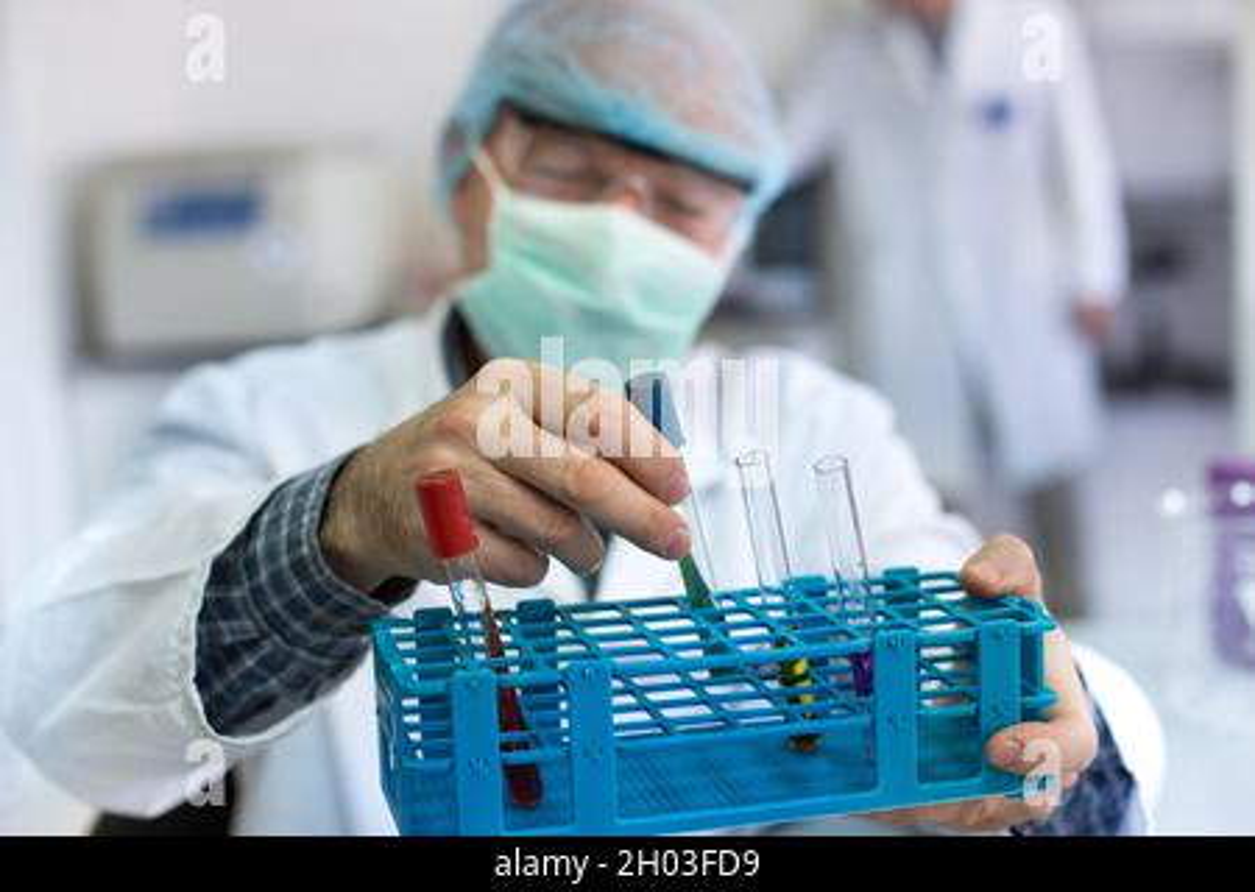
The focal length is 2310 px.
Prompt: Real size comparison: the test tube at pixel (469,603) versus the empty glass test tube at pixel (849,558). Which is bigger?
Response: the test tube

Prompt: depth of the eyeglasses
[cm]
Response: 125.1 cm

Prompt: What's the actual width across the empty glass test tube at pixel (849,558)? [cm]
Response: 1.3 cm

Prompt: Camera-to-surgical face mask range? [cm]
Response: 121.6 cm

